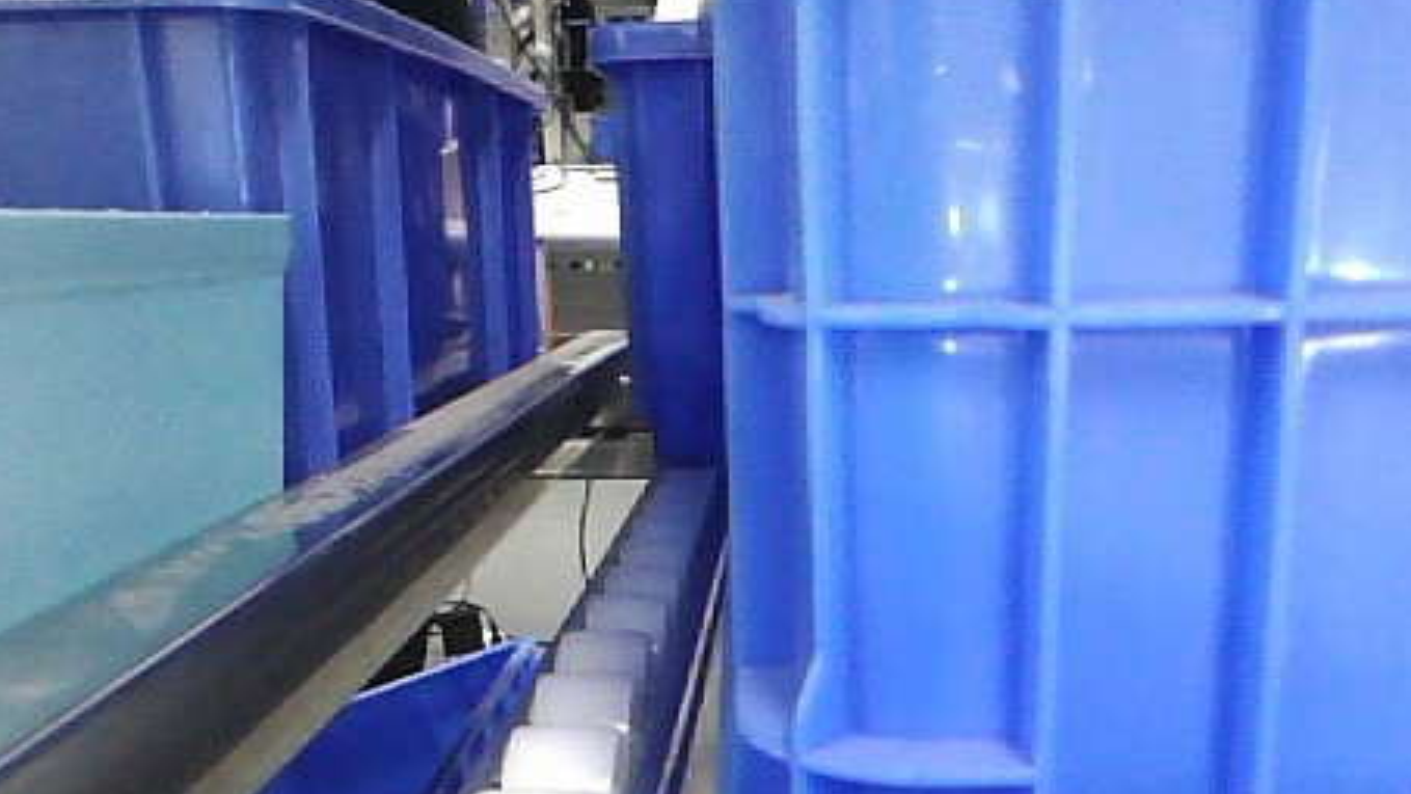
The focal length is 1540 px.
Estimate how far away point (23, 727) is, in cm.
27.2
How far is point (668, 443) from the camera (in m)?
0.690
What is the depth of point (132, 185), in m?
0.483
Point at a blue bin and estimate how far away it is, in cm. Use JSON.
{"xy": [652, 60], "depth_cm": 60.4}
